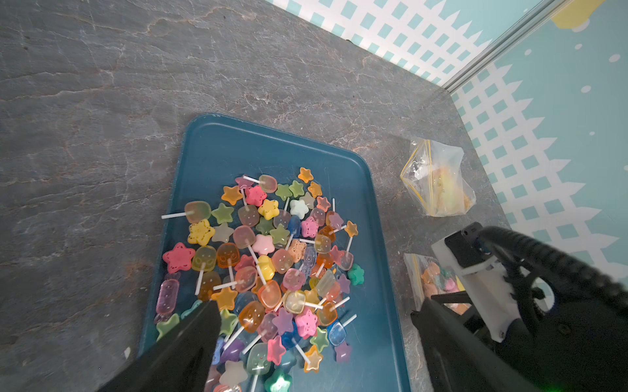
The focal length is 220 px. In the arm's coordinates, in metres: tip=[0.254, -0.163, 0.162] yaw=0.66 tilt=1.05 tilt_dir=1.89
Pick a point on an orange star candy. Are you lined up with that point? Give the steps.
Orange star candy: at (306, 177)
Where the gripper would land if lowered vertically: (243, 314)
Offset right in the picture ~ 0.062 m
Offset up in the picture ~ 0.155 m
Picture right, in the arm's axes = (cos(yaw), sin(yaw)) = (cos(0.66), sin(0.66)) = (0.790, 0.613)
Picture up, in the arm's axes = (-sin(yaw), cos(yaw)) = (-0.613, 0.790)
Move = offset right * picture right + offset up * picture up = 0.062 * (0.790, 0.613) + 0.155 * (-0.613, 0.790) = (-0.046, 0.160) m
New position = tip + move = (0.254, -0.163) + (-0.046, 0.160) = (0.208, -0.003) m
Length of the move = sqrt((-0.046)**2 + 0.160**2) = 0.166 m
Lined up (within 0.02 m)? 0.166 >= 0.02, so no
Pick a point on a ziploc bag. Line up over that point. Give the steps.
Ziploc bag: at (443, 193)
Where the gripper would land if lowered vertically: (243, 314)
Offset right in the picture ~ 0.370 m
Offset up in the picture ~ 0.204 m
Picture right, in the arm's axes = (cos(yaw), sin(yaw)) = (cos(0.66), sin(0.66)) = (0.790, 0.613)
Picture up, in the arm's axes = (-sin(yaw), cos(yaw)) = (-0.613, 0.790)
Move = offset right * picture right + offset up * picture up = 0.370 * (0.790, 0.613) + 0.204 * (-0.613, 0.790) = (0.167, 0.388) m
New position = tip + move = (0.254, -0.163) + (0.167, 0.388) = (0.421, 0.225) m
Length of the move = sqrt(0.167**2 + 0.388**2) = 0.422 m
Lined up to begin with (within 0.02 m)? 0.422 >= 0.02, so no
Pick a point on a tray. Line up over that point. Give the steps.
Tray: at (230, 147)
Where the gripper would land if lowered vertically: (243, 314)
Offset right in the picture ~ -0.039 m
Offset up in the picture ~ 0.167 m
Picture right, in the arm's axes = (cos(yaw), sin(yaw)) = (cos(0.66), sin(0.66)) = (0.790, 0.613)
Picture up, in the arm's axes = (-sin(yaw), cos(yaw)) = (-0.613, 0.790)
Move = offset right * picture right + offset up * picture up = -0.039 * (0.790, 0.613) + 0.167 * (-0.613, 0.790) = (-0.133, 0.108) m
New position = tip + move = (0.254, -0.163) + (-0.133, 0.108) = (0.121, -0.055) m
Length of the move = sqrt((-0.133)**2 + 0.108**2) = 0.171 m
Lined up to begin with (within 0.02 m)? 0.171 >= 0.02, so no
